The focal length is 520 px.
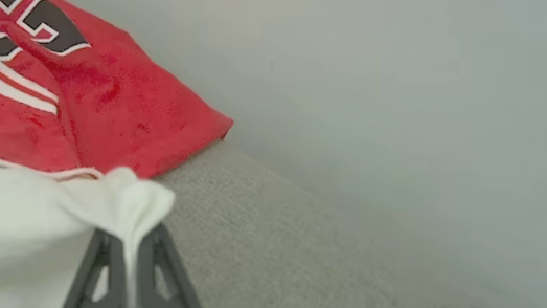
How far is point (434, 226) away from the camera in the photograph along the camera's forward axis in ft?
1.668

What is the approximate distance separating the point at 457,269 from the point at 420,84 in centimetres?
19.1

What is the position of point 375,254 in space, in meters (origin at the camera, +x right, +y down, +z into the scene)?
(0.058, 0.060, 0.326)

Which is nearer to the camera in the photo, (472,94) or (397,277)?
(397,277)

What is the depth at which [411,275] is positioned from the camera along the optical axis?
0.329 meters

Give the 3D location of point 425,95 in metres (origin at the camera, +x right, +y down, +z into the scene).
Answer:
(0.111, -0.043, 0.444)

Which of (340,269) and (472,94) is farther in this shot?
(472,94)

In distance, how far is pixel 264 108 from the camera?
1.589ft

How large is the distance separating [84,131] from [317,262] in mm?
148

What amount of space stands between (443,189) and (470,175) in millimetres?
23

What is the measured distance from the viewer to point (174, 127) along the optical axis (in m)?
0.313

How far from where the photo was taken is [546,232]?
0.482 metres

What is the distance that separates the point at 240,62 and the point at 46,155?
259 mm

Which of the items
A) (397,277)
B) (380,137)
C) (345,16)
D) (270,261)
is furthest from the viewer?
(380,137)

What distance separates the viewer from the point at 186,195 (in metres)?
0.279

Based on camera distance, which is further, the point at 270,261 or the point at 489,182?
the point at 489,182

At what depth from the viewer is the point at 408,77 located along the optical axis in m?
0.438

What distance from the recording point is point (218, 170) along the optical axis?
30.9 cm

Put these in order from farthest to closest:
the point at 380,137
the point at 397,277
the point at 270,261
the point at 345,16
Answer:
the point at 380,137, the point at 345,16, the point at 397,277, the point at 270,261

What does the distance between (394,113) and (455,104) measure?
0.043m

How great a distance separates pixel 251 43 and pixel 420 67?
0.131 m

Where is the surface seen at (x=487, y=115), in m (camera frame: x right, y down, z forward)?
(0.154, -0.027, 0.441)

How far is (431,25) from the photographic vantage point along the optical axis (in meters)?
0.414
